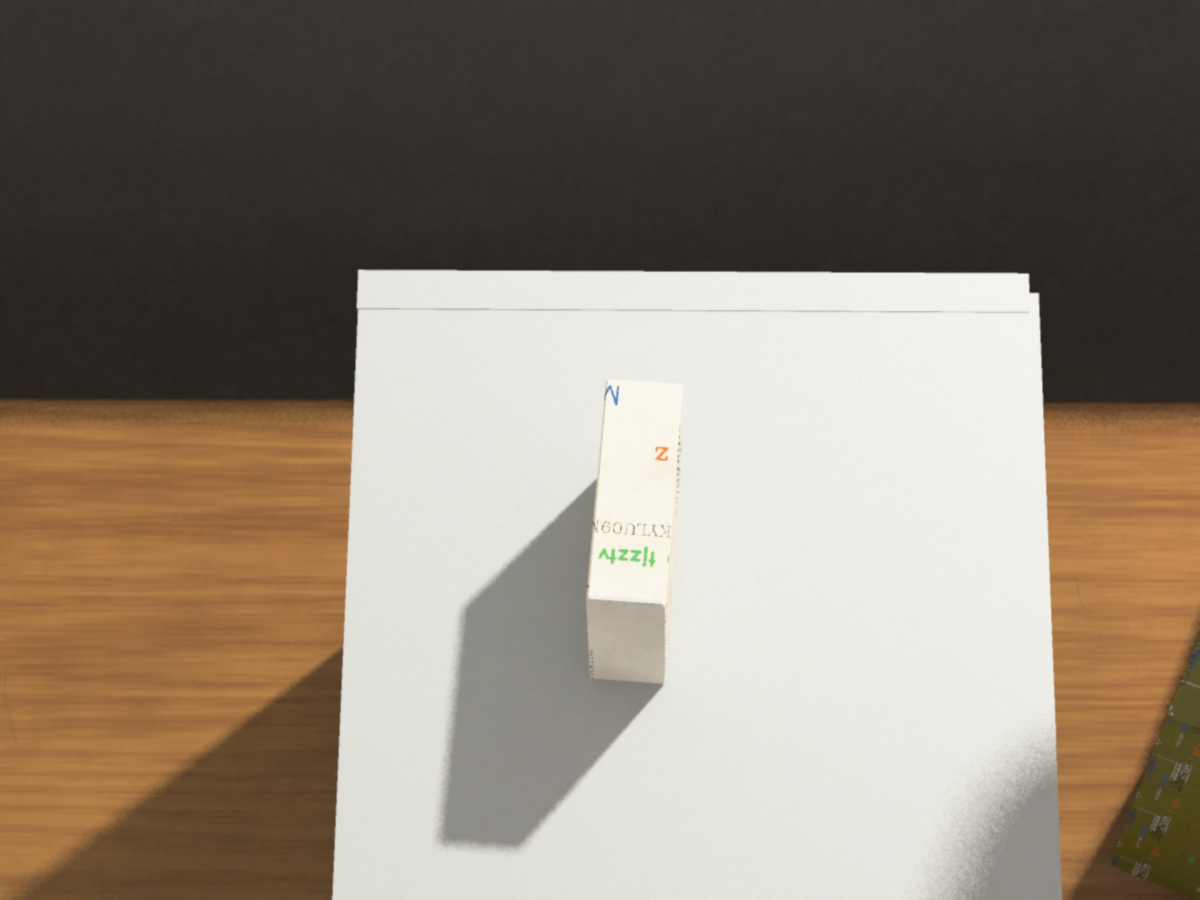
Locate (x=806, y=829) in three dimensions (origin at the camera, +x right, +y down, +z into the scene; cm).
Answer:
(7.3, 13.4, 128.8)

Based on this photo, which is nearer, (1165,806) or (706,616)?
(706,616)

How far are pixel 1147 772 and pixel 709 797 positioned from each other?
0.936 feet

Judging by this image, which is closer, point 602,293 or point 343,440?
point 602,293

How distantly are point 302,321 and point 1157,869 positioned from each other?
0.568 metres

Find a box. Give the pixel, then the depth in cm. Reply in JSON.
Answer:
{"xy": [634, 531], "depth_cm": 125.1}

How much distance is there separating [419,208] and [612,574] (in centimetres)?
58.7

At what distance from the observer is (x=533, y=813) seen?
4.238 feet

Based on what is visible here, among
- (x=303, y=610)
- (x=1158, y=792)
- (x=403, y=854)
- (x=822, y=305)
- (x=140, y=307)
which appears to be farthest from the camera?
(x=140, y=307)

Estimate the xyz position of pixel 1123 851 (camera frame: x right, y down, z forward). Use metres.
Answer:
(0.229, 0.176, 1.604)

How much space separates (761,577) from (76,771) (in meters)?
0.450

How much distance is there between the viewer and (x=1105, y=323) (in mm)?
1913

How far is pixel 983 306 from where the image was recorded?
4.490 ft

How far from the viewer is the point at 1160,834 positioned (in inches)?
61.63

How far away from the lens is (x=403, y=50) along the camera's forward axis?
165.9 cm

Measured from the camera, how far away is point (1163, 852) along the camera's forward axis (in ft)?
5.194

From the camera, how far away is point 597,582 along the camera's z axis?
4.080ft

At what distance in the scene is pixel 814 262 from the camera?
1.851m
